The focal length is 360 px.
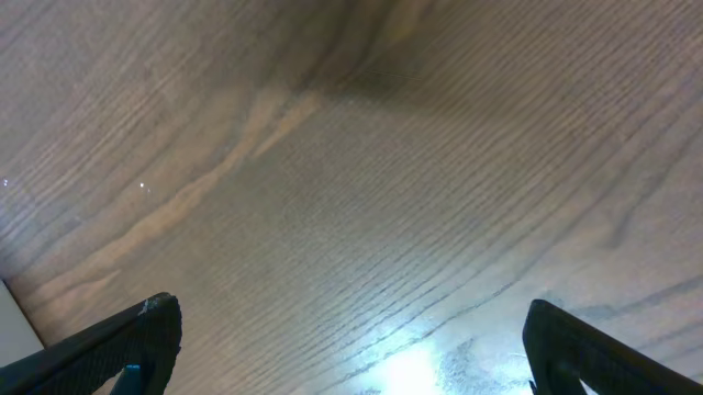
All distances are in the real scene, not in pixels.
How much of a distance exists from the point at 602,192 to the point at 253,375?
0.863 feet

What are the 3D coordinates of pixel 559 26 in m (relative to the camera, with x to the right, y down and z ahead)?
(0.124, -0.100, 0.208)

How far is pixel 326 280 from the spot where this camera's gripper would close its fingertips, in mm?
152

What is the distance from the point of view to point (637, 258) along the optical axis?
209mm

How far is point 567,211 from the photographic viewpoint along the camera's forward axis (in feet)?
0.70

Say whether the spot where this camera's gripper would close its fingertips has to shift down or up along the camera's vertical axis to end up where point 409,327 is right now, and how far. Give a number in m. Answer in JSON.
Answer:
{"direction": "down", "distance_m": 0.053}

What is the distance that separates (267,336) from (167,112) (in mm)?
177

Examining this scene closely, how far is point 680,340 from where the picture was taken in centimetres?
20.8

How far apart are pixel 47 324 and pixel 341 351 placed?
0.24m

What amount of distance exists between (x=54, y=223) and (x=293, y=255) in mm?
200

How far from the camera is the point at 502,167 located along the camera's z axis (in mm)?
219

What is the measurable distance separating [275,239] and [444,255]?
0.12 meters

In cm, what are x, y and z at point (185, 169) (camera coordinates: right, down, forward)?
(-11.8, -1.9, 25.8)

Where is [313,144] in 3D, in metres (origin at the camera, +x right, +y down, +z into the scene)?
(-0.023, -0.035, 0.239)

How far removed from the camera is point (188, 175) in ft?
0.84

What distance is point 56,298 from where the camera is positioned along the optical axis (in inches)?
11.25

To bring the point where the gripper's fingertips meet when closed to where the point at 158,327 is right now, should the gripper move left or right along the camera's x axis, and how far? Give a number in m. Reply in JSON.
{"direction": "left", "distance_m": 0.046}

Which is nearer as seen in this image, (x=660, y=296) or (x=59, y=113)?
(x=660, y=296)

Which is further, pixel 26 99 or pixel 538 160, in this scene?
pixel 26 99

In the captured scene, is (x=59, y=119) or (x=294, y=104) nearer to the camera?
(x=294, y=104)

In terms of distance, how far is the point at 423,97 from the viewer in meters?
0.22

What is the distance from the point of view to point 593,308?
21.6 centimetres

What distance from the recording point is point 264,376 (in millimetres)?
258

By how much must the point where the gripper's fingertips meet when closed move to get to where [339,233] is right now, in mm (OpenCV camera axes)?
(-5, -10, 146)

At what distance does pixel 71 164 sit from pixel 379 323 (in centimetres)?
26.3
